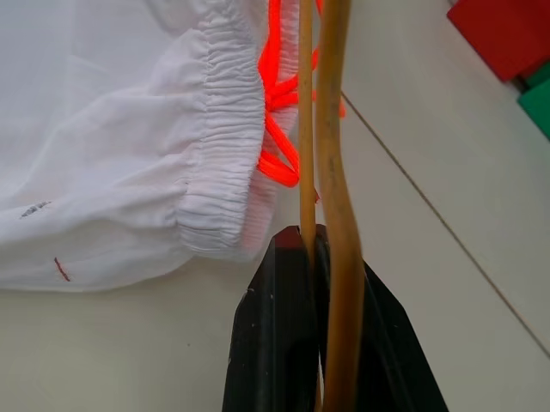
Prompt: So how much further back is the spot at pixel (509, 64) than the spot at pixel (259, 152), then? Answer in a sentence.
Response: Subtracting the depth of the spot at pixel (259, 152) from that of the spot at pixel (509, 64) gives 27.9 cm.

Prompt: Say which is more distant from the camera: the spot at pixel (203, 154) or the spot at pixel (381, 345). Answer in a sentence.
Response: Of the spot at pixel (203, 154) and the spot at pixel (381, 345), the more remote from the camera is the spot at pixel (203, 154).

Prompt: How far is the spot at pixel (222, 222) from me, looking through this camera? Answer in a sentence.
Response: The camera sees the spot at pixel (222, 222) at a depth of 9.7 cm.

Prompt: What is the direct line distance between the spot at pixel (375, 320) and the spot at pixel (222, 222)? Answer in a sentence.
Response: The spot at pixel (375, 320) and the spot at pixel (222, 222) sit about 5.0 cm from each other.

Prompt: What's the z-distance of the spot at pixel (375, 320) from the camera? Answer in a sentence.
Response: The distance from the camera to the spot at pixel (375, 320) comes out to 6.4 cm.

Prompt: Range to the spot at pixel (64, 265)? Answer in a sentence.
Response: In this image, the depth of the spot at pixel (64, 265) is roughly 12.0 cm.

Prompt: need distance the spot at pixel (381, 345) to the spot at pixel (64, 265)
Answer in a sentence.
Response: The distance separating the spot at pixel (381, 345) and the spot at pixel (64, 265) is roughly 11.2 cm.

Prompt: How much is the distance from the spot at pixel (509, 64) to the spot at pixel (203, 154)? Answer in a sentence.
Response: The actual distance between the spot at pixel (509, 64) and the spot at pixel (203, 154) is close to 42.4 cm.

